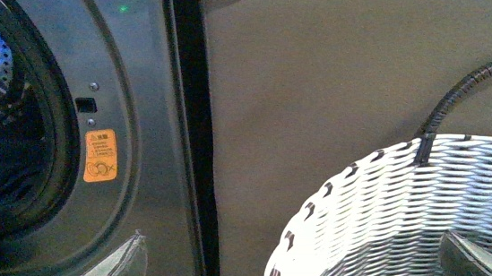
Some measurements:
Please report the left/right offset of the white woven basket at [363, 238] from the gripper. Give it in centimetres. Reply in plain English.
The TCP must translate sideways to align with the white woven basket at [363, 238], by 10.0 centimetres to the right.
Tell me the sideways offset of the black corrugated hose at [470, 90] relative to the end effector. Give it in centimetres. Reply in plain English.
Lining my fingers up with the black corrugated hose at [470, 90] takes a sideways move of 19.3 centimetres to the right.
In gripper-forward terms, how far away is the white woven basket at [363, 238] from the tips, in centimetres? Reply in plain English.
Along the gripper's pointing direction, the white woven basket at [363, 238] lies ahead of the fingertips by 19.8 centimetres.
How far is the black corrugated hose at [470, 90] from me, looking through this camera, in centimetres? Reply in plain English.
The distance between the camera and the black corrugated hose at [470, 90] comes out to 33.1 centimetres.
